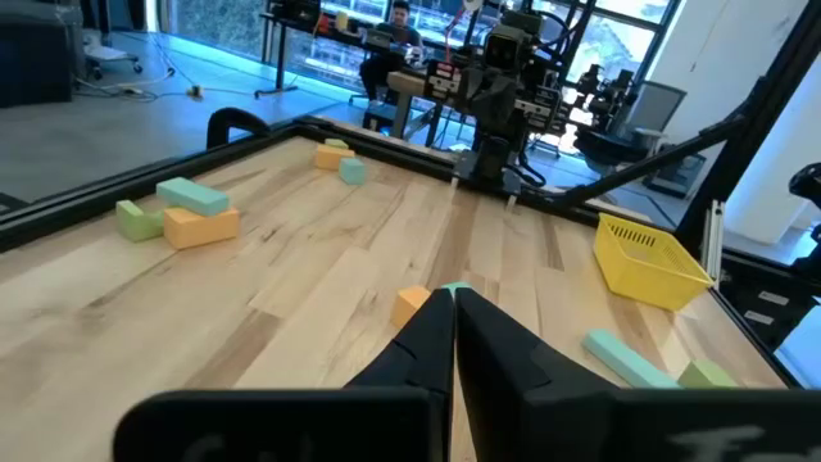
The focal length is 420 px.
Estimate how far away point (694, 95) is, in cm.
370.8
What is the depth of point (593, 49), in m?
3.89
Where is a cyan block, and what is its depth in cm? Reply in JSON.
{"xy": [352, 167], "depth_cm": 61.3}
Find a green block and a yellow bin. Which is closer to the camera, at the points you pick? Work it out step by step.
Green block: at (137, 225), depth: about 37.6 cm
Yellow bin: at (651, 270), depth: about 49.5 cm
Compare the depths: 37.6 < 49.5
Closer: green block
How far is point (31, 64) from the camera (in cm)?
274.8
